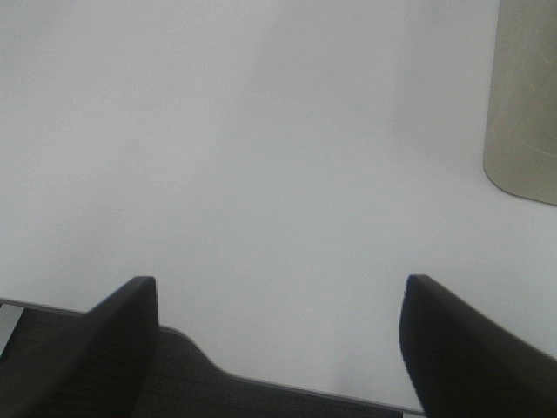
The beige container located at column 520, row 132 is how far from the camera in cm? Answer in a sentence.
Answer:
The depth of the beige container is 34.4cm.
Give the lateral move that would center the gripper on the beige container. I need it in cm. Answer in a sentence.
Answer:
With respect to the gripper tips, the lateral displacement of the beige container is 19.4cm to the right.
